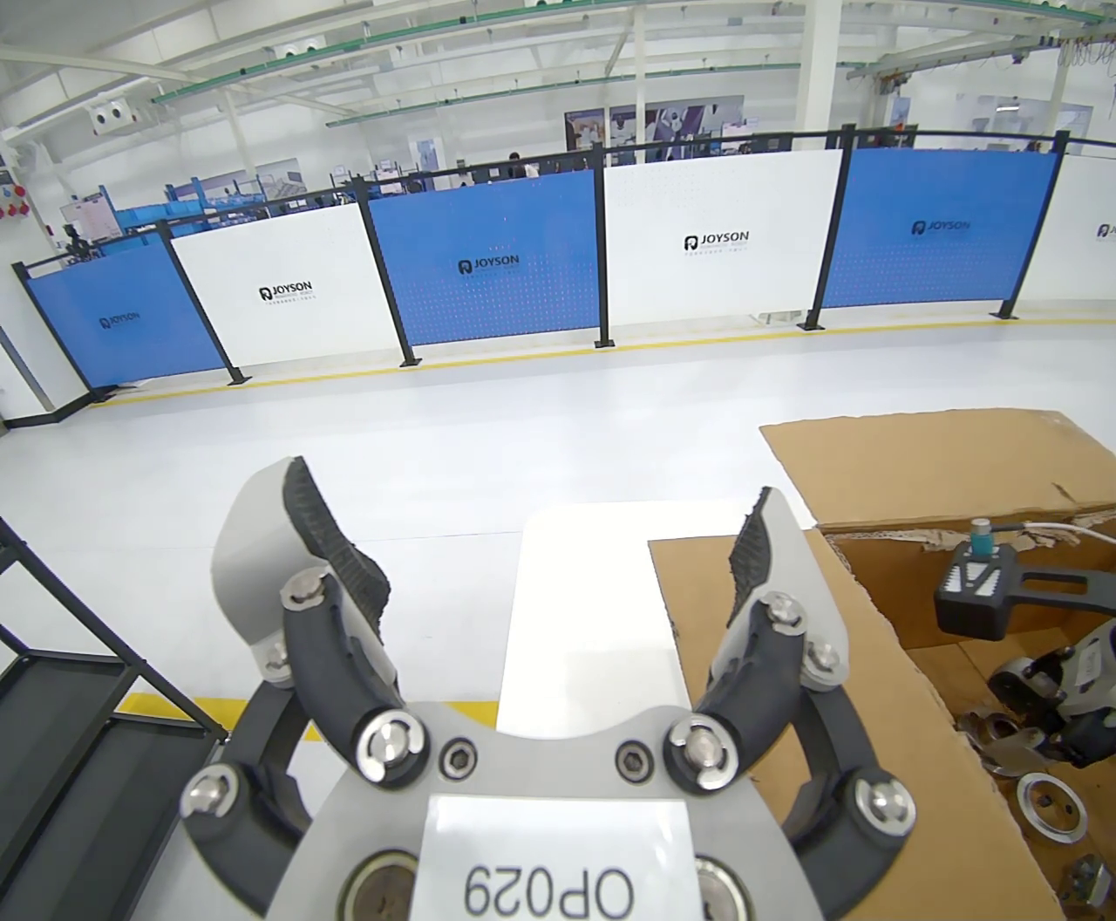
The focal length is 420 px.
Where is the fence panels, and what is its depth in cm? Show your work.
Position in the image: (714, 245)
Opposite edges: (607, 241), (826, 233)
Apparent size = √((826 - 607)² + (241 - 233)²) = 219 px
Actual size ≈ 136.8 cm
Depth = focal length · actual size / apparent size = 420 · 136.8 / 219 = 262.4 cm
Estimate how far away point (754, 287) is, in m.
2.699
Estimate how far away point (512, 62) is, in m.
7.058
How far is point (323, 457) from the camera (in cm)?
211.1
